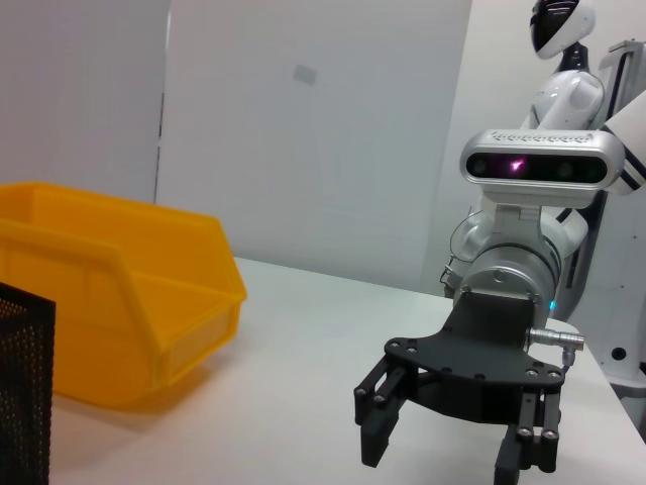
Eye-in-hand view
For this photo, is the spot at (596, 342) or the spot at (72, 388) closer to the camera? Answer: the spot at (72, 388)
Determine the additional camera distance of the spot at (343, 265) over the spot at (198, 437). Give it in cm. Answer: 47.4 centimeters
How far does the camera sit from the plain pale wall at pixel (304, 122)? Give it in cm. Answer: 86.1 centimeters
